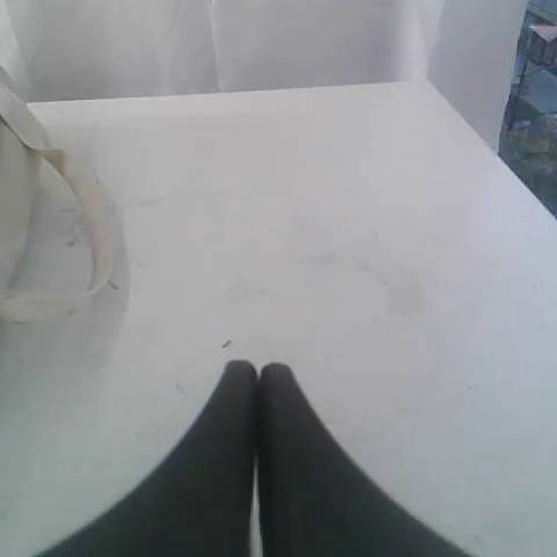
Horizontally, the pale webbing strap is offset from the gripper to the left.
